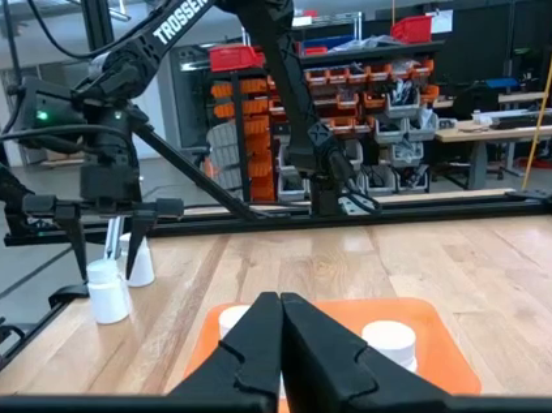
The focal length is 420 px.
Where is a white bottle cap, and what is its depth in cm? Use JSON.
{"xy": [388, 336], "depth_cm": 30.1}
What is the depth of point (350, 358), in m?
0.067
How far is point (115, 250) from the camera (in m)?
0.709
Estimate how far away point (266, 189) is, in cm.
261.3
